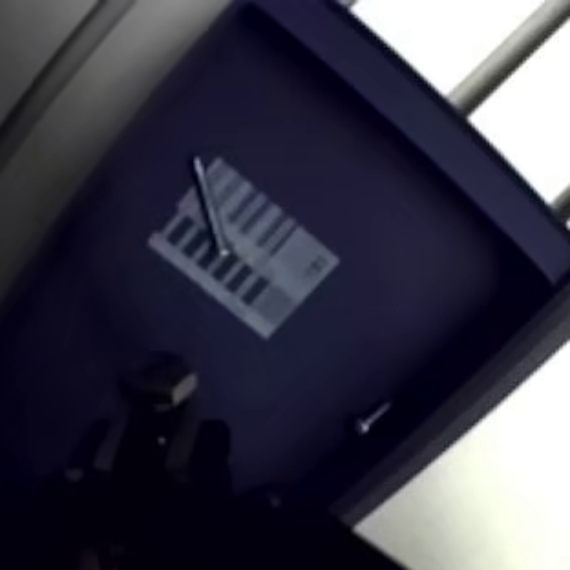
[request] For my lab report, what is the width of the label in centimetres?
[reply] 3.6 centimetres
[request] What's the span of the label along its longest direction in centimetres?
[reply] 5.0 centimetres
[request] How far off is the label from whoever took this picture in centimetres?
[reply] 22.1 centimetres
